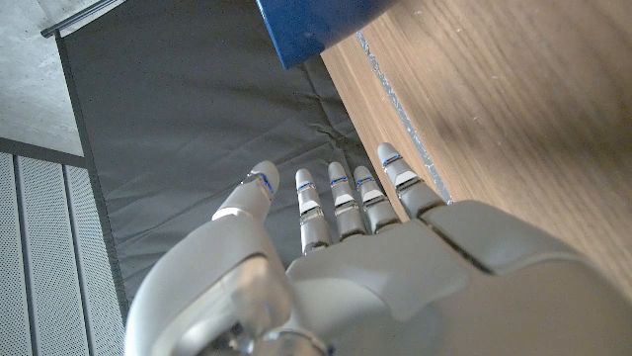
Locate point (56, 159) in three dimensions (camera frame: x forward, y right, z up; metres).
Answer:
(1.262, -1.460, 0.128)

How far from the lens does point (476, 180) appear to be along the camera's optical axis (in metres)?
0.178

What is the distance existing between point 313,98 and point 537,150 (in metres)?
0.520

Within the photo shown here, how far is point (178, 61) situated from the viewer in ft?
2.216

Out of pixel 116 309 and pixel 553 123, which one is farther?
pixel 116 309

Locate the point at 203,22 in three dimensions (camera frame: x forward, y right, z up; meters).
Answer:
(0.666, -0.325, 0.450)

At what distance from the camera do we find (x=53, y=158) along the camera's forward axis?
125.2 cm

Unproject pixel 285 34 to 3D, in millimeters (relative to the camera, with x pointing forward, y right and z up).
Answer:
(121, -14, 76)

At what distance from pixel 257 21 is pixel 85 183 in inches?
58.03

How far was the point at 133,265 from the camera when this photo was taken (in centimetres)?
66.5

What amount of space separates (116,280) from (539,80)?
0.956 m

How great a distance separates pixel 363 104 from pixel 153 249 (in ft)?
2.284

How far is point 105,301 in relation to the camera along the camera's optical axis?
3.878 feet

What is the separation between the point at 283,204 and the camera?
58.5 centimetres

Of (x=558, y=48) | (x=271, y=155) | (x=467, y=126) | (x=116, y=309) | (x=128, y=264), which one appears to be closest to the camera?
(x=558, y=48)

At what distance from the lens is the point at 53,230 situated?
1.124 metres

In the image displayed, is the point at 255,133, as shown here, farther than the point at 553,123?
Yes

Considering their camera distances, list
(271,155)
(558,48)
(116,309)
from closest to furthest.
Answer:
(558,48)
(271,155)
(116,309)

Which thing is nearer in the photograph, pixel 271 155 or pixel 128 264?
pixel 271 155

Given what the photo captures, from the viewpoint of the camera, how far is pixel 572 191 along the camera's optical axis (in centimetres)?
10.8

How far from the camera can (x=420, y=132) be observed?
0.769 feet

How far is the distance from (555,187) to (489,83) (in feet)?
0.204

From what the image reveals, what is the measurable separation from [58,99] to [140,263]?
38.39 inches
